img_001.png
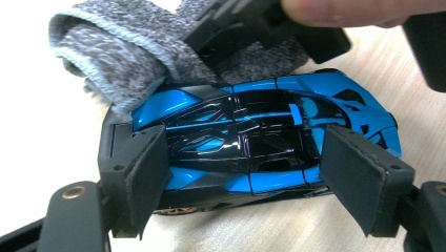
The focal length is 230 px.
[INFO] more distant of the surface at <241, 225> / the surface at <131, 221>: surface at <241, 225>
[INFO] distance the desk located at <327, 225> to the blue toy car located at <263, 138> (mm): 58
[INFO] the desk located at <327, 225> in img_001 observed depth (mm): 115
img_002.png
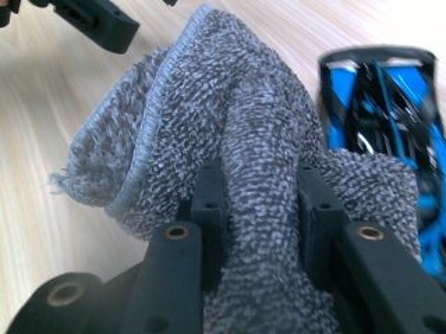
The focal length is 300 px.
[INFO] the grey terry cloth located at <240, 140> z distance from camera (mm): 80
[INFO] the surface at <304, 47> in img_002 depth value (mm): 245
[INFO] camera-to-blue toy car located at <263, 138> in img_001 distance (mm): 102
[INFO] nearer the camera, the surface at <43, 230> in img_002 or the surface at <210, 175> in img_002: surface at <210, 175> in img_002
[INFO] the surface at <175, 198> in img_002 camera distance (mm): 87
